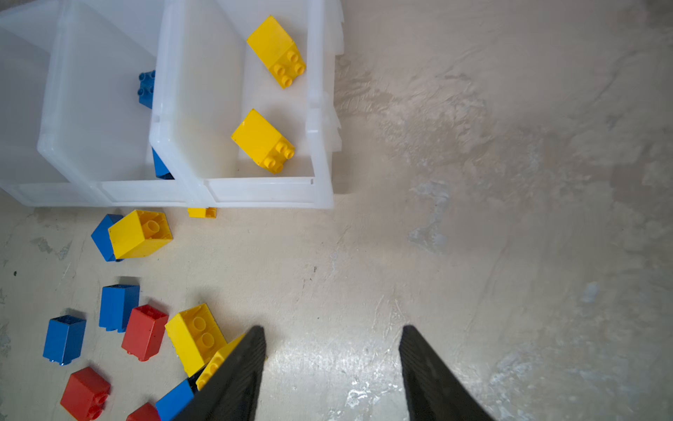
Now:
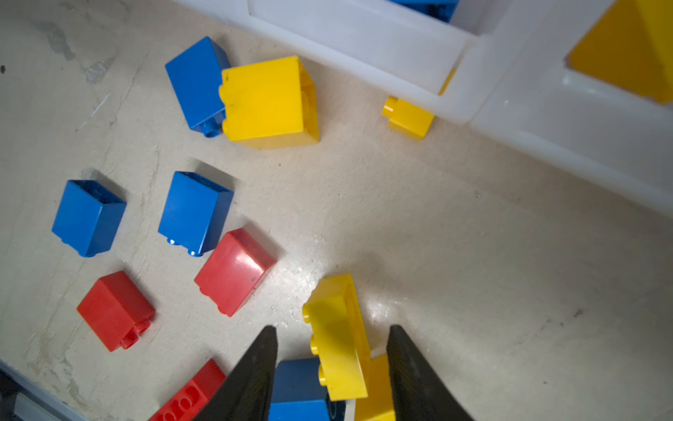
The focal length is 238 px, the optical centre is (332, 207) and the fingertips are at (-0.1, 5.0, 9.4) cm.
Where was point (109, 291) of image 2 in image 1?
[78, 380]
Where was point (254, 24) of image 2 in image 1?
[116, 204]
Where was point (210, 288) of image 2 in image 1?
[131, 348]
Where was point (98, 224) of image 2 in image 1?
[68, 338]
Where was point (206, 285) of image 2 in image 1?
[129, 347]
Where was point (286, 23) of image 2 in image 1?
[127, 199]
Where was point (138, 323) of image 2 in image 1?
[96, 395]
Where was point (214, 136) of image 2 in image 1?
[122, 259]
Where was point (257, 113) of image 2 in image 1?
[125, 241]
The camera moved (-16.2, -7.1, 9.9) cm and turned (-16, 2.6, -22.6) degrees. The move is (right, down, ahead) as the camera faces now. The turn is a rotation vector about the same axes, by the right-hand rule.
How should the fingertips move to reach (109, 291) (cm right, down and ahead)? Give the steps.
Same point in image 1: (78, 380)
Lens distortion: small, but non-square pixels can throw off triangulation
Estimated depth ≈ 15.9 cm
Right of the camera ≈ -15.0 cm
Down from the camera ≈ 5.3 cm
From the fingertips = (right, down, depth) - fingertips = (-15.0, 5.3, 15.9) - (-0.1, 5.0, 9.4) = (-14.9, 0.3, 6.5) cm
Between the fingers? no
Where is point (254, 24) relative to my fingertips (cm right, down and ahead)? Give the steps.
Same point in image 1: (116, 204)
Lens distortion: small
Without the rotation = (116, 204) rotated by (16, -2.6, 22.6) degrees = (107, 35)
Parallax in x = 107 - 254 = -147 px
Pixels from centre = 107 - 332 = -225 px
Depth = (focal length × move right - pixels from centre × move ahead) / parallax = (238 × (-16.2) - (-225) × 9.9) / (-147) = (-3855.6 - (-2227.5)) / (-147) = -1628.1 / (-147) = 11.1 cm
Right of the camera ≈ -3.7 cm
Down from the camera ≈ -8.0 cm
From the fingertips = (right, down, depth) - fingertips = (-3.7, -8.0, 11.1) - (-0.1, 5.0, 9.4) = (-3.6, -13.0, 1.7) cm
Between the fingers? no
